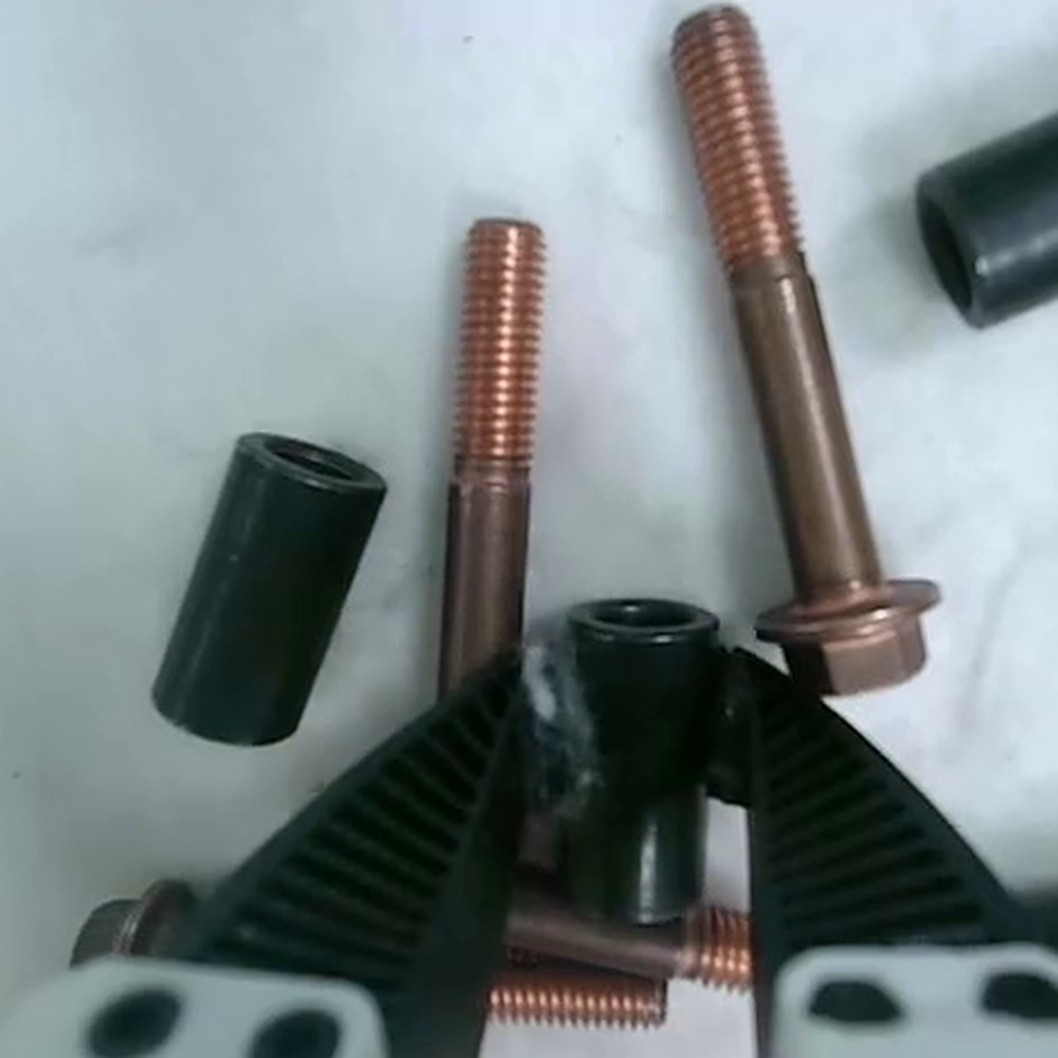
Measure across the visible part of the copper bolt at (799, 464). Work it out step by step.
Physical size ≈ 7.5 cm
Endpoints: (679, 96), (872, 687)
Apparent size = sqrt((872 - 679)^2 + (687 - 96)^2) = 622 px
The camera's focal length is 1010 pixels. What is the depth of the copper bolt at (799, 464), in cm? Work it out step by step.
Depth = focal length * physical size / apparent size = 1010 * 7.5 / 622 = 12.2 cm
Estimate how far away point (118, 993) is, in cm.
7.4
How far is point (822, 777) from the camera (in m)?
0.104
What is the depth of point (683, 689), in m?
0.117
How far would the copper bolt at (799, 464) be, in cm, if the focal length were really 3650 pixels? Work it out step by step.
Depth = focal length * physical size / apparent size = 3650 * 7.5 / 622 = 44.0 cm
